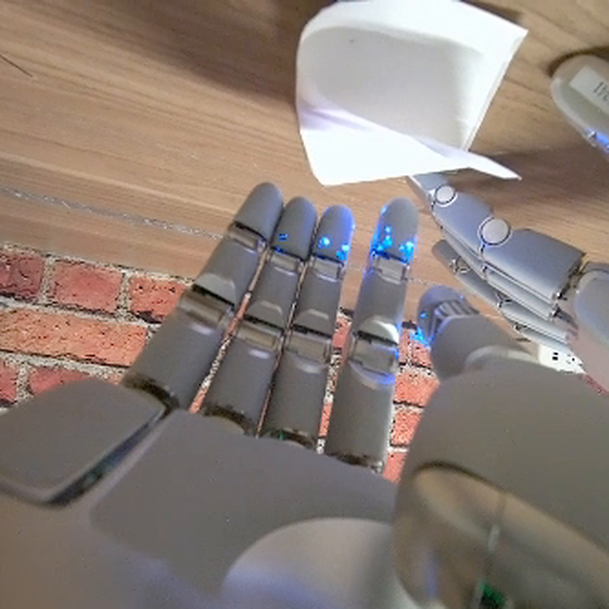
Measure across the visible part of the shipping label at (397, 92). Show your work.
Actual size ≈ 7.6 cm
Opposite edges: (297, 92), (494, 92)
Apparent size = 494 - 297 = 197 px
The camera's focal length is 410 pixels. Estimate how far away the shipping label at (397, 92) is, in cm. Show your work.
Distance = focal length · actual size / apparent size = 410 · 7.6 / 197 = 15.8 cm
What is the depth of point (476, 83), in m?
0.149
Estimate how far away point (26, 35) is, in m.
0.155
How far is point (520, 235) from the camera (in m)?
0.189
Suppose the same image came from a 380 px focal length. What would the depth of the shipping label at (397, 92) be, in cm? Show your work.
Distance = focal length · actual size / apparent size = 380 · 7.6 / 197 = 14.7 cm
